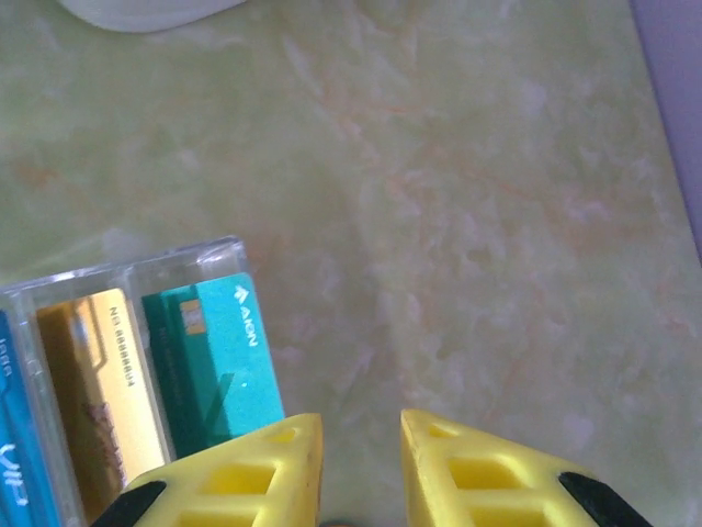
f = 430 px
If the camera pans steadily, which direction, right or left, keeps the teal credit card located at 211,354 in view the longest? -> Left.
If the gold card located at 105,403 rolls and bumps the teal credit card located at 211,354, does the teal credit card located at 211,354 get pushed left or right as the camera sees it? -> Right.
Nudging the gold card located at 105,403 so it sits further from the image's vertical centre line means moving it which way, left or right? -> Left.
